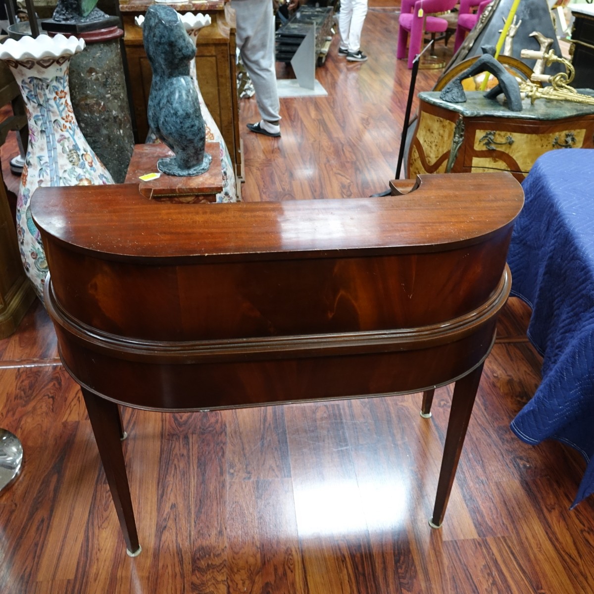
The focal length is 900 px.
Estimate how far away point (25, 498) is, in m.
2.649
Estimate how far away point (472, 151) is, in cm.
337.2
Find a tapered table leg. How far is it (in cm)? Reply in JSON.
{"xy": [455, 439], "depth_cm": 236.5}
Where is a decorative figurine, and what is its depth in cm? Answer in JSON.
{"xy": [173, 93], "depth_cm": 261.6}
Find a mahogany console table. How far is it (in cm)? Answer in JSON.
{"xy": [273, 301], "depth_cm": 200.5}
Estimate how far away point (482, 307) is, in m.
2.117
